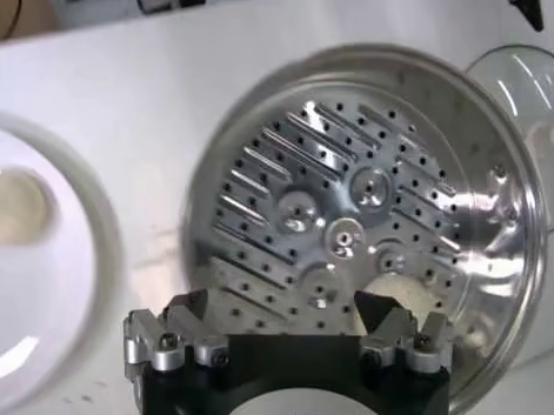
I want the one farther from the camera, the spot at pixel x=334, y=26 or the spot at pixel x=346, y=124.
spot at pixel x=334, y=26

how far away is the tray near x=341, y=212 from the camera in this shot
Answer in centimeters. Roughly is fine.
37

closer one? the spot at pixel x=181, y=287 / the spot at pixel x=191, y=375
spot at pixel x=191, y=375

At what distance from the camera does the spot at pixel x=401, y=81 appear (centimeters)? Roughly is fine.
34

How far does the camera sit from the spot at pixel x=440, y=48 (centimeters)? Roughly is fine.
57

